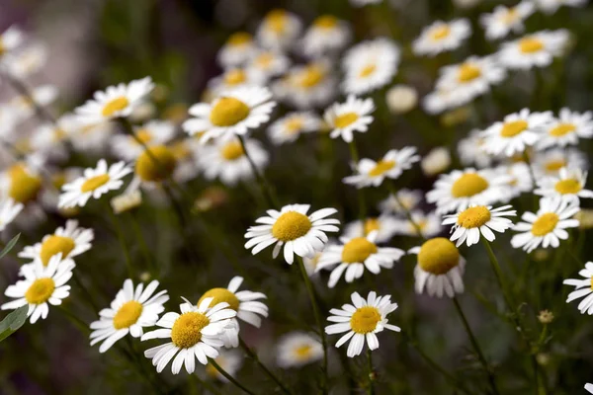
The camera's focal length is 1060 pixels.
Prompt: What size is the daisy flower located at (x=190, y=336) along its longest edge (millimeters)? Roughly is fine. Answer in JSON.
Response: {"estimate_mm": 21}

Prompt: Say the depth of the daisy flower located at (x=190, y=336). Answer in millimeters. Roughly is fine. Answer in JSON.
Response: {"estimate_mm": 235}

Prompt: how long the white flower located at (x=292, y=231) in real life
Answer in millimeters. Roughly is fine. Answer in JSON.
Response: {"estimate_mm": 22}

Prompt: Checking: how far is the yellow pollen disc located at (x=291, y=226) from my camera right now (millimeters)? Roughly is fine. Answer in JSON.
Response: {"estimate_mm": 250}

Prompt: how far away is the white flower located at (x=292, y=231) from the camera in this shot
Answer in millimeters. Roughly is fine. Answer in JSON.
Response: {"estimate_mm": 249}

